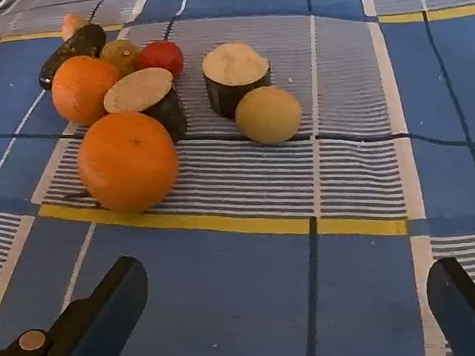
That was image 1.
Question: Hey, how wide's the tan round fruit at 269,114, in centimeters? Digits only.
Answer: 2.9

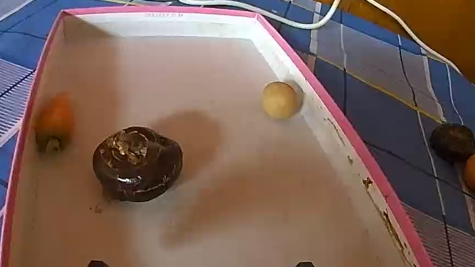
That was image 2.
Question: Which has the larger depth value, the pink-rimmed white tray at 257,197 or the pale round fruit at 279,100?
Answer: pale round fruit

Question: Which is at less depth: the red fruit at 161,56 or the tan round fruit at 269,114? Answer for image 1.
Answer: tan round fruit

